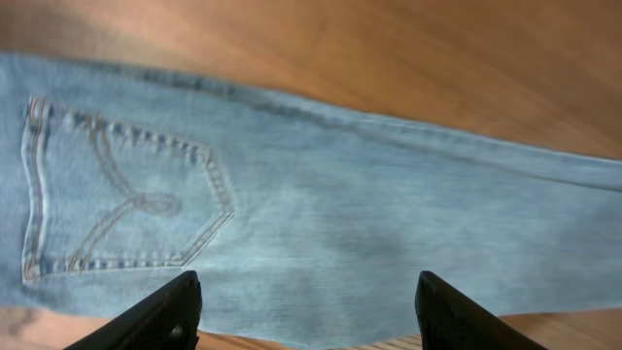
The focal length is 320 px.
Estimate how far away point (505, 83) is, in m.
0.34
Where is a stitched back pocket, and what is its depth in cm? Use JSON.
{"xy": [132, 207], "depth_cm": 27.6}
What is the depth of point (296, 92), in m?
0.30
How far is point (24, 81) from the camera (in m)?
0.25
